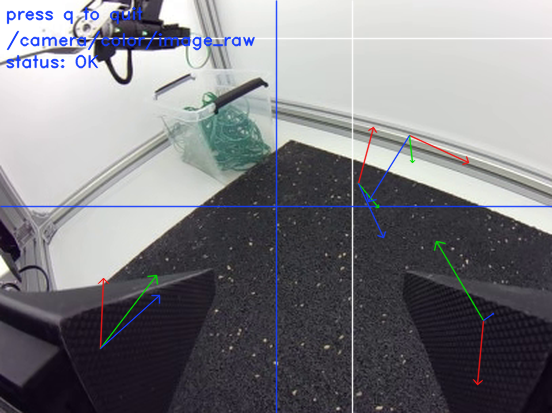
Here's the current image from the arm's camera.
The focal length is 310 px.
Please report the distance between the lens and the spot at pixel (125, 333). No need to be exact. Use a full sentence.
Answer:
The camera depth at the spot at pixel (125, 333) is 66 millimeters.
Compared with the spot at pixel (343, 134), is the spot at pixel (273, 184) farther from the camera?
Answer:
no
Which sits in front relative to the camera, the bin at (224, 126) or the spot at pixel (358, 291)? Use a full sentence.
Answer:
Of the spot at pixel (358, 291) and the bin at (224, 126), the one nearer the lens is the spot at pixel (358, 291).
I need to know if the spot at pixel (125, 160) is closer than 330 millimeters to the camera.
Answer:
no
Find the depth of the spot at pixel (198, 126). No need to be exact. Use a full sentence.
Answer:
Relative to the camera, the spot at pixel (198, 126) sits at a depth of 507 millimeters.
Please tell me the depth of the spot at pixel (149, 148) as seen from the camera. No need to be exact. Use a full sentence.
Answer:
In camera coordinates, the spot at pixel (149, 148) has a depth of 803 millimeters.
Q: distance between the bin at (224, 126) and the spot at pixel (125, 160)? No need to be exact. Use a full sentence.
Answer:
Between the bin at (224, 126) and the spot at pixel (125, 160), the distance is 393 millimeters.
